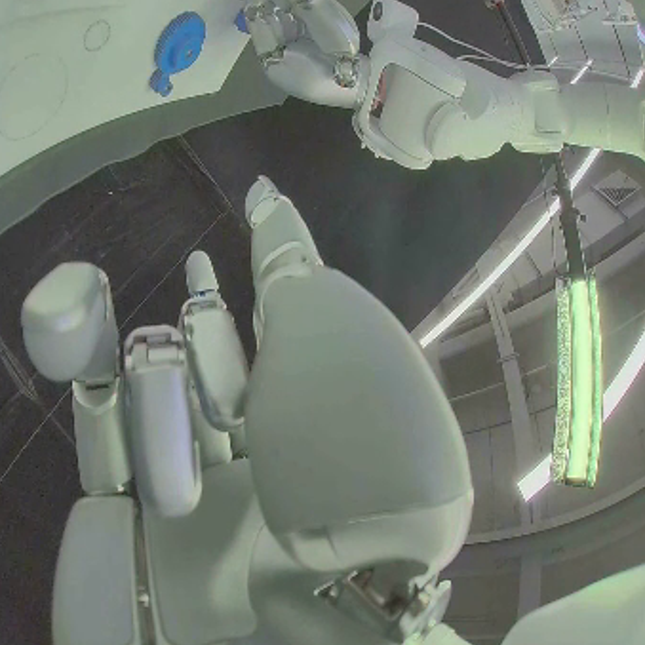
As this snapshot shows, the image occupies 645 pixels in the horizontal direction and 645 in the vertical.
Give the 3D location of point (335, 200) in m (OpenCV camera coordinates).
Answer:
(0.060, -0.377, 0.958)

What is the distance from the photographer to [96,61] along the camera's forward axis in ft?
0.345

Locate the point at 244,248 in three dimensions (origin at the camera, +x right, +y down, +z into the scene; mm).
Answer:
(-286, -221, 902)

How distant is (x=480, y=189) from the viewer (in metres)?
1.053

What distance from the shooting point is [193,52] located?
180 mm

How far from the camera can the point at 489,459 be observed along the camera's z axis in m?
2.365

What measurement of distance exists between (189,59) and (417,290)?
1226 millimetres

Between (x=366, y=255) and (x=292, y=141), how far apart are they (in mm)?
496

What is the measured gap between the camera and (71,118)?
0.396 ft

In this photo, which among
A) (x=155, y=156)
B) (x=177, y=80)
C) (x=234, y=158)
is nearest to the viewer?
(x=177, y=80)

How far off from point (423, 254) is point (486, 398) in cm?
227.1

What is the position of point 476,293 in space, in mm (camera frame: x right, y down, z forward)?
(1470, -195, 2237)

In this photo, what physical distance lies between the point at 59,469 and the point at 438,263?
5.081 feet

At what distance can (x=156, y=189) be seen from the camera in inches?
25.53

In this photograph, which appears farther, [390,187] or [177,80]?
[390,187]

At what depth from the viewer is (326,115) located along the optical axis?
785 mm

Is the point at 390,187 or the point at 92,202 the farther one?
the point at 390,187

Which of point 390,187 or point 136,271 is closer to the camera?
point 136,271

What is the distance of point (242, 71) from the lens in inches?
13.42

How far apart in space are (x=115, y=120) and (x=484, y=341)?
3369 mm

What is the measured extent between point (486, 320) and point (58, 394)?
3512 mm

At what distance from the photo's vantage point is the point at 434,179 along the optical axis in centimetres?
99.1

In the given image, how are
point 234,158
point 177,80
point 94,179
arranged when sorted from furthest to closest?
point 234,158
point 94,179
point 177,80
